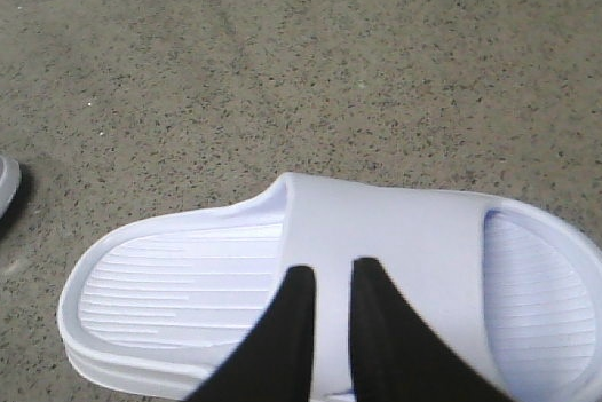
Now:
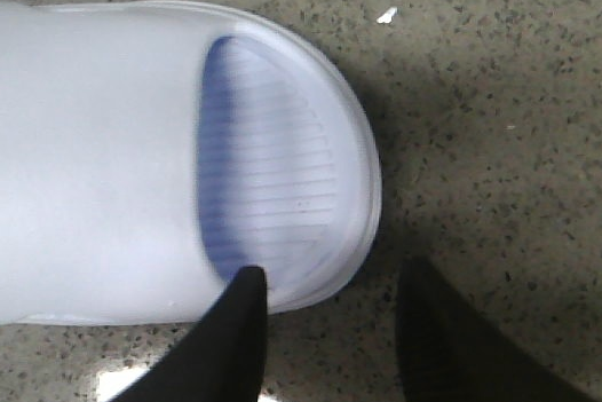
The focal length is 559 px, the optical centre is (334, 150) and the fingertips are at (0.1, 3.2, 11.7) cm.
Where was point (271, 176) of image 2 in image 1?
[535, 318]
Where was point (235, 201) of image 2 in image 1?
[504, 338]
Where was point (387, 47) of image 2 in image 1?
out of view
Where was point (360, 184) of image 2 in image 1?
out of view
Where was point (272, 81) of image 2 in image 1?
[531, 244]
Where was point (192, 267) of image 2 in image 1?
[482, 359]
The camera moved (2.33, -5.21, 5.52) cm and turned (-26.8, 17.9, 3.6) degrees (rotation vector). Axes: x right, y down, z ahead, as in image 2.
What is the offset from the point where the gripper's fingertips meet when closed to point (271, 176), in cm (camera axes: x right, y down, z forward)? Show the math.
In image 1: (535, 318)
Lens distortion: small
Corrected for the turn = (535, 318) rotated by (26.8, -17.9, -3.6) degrees = (348, 40)
Disparity in y = 40 - 176 = -136 px
Pixels from centre = 40 - 150 = -110 px
Depth = (focal length · move down - pixels from centre · move ahead) / disparity = (559 · (-5.21) - (-110) · 5.52) / (-136) = (-2912.39 - (-607.2)) / (-136) = -2305.19 / (-136) = 16.9 cm
Right of the camera = (x - centre x) · depth / focal length = (271 - 334) · 16.9 / 559 = -1.9 cm
Down from the camera = (y - centre y) · depth / focal length = (176 - 150) · 16.9 / 559 = 0.8 cm
From the fingertips = (right, down, depth) - fingertips = (-1.9, 0.8, 16.9) - (0.1, 3.2, 11.7) = (-2.0, -2.4, 5.2) cm
If I closed now, would that point be between the fingertips? no
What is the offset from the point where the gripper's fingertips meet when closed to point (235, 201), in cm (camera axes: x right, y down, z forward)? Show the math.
In image 1: (504, 338)
Lens distortion: small
Corrected for the turn = (504, 338) rotated by (26.8, -17.9, -3.6) degrees = (321, 61)
Disparity in y = 61 - 201 = -140 px
Pixels from centre = 61 - 150 = -89 px
Depth = (focal length · move down - pixels from centre · move ahead) / disparity = (559 · (-5.21) - (-89) · 5.52) / (-140) = (-2912.39 - (-491.28)) / (-140) = -2421.11 / (-140) = 17.3 cm
Right of the camera = (x - centre x) · depth / focal length = (235 - 334) · 17.3 / 559 = -3.1 cm
Down from the camera = (y - centre y) · depth / focal length = (201 - 150) · 17.3 / 559 = 1.6 cm
From the fingertips = (right, down, depth) - fingertips = (-3.1, 1.6, 17.3) - (0.1, 3.2, 11.7) = (-3.2, -1.6, 5.6) cm
If I closed now, would that point be between the fingertips? no
